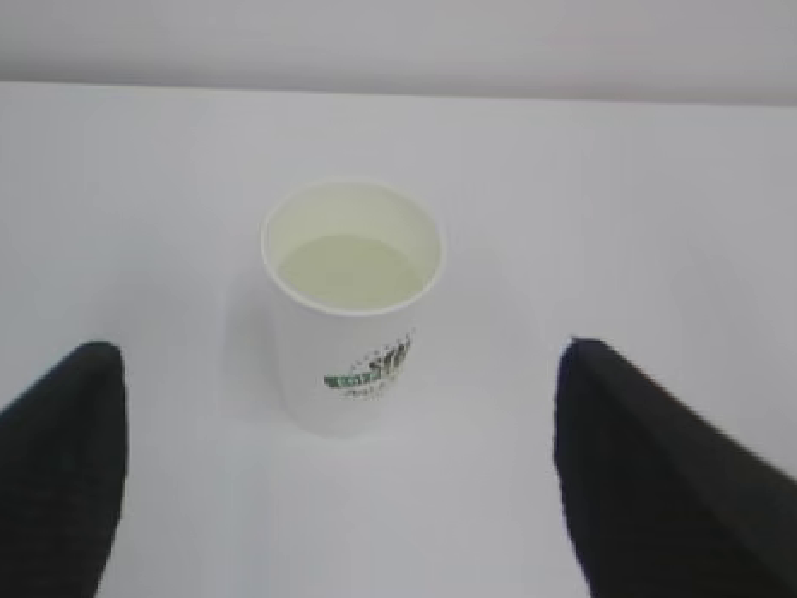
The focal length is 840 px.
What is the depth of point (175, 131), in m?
0.627
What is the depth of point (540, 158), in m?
0.622
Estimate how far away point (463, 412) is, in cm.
45.1
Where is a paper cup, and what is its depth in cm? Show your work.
Location: (350, 247)
Opposite edges: (343, 181), (377, 417)
Size in pixels = √((377 - 343)² + (417 - 181)²) = 238 px
Actual size ≈ 12.0 cm
Distance = focal length · actual size / size in pixels = 840 · 12.0 / 238 = 42.4 cm
